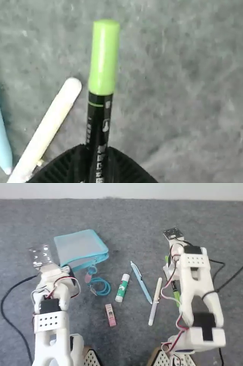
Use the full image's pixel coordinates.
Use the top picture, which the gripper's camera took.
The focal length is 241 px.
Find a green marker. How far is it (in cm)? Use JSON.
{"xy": [103, 56], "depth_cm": 9.9}
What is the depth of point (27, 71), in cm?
15.5
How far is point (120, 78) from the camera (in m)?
0.157
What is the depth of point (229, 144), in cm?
17.3
